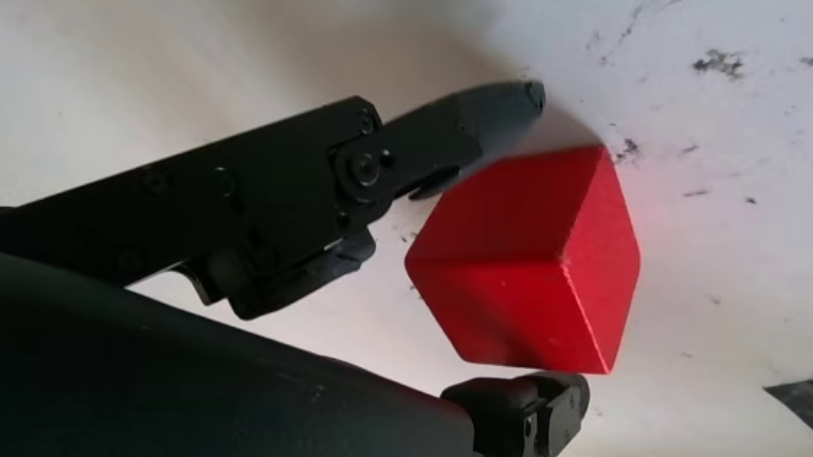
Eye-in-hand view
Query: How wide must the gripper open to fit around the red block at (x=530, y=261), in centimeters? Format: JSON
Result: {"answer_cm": 7.0}
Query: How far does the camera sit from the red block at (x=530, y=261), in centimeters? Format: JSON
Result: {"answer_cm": 13.8}
